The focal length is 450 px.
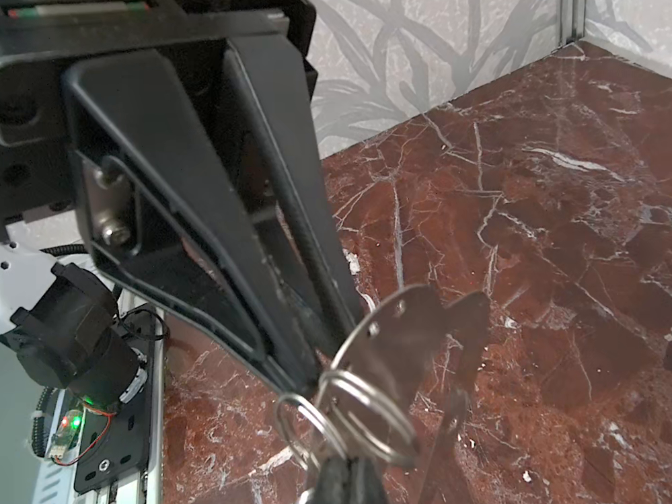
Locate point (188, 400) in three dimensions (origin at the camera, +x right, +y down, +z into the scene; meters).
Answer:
(-0.150, 0.140, 0.478)

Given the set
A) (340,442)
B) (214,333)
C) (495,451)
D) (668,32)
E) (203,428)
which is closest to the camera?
(340,442)

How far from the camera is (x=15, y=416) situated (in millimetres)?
532

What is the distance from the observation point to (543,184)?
0.52m

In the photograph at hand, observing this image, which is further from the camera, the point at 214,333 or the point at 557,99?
the point at 557,99

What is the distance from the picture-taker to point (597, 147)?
1.734 ft

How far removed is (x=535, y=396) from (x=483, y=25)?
572 millimetres

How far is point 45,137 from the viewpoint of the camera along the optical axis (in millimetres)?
102

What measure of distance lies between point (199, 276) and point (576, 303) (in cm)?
38.3

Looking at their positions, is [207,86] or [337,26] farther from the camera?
[337,26]

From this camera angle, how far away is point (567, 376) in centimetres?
37.4

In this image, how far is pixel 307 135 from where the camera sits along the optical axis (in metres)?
0.11

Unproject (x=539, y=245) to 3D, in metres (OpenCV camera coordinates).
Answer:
(0.209, -0.007, 0.463)

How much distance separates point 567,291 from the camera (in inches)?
16.59

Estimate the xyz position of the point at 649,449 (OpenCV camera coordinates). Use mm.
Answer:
(220, 128, 325)

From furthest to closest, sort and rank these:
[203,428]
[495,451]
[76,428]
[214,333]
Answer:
[76,428], [203,428], [495,451], [214,333]

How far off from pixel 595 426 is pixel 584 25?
2.125 ft

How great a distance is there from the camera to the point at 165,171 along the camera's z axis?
94 millimetres

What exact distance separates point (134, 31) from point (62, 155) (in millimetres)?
37

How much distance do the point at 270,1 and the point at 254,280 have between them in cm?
8.8

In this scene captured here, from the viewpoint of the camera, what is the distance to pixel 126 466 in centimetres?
43.6

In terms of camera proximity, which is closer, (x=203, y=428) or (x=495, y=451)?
(x=495, y=451)

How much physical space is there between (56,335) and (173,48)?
371 millimetres
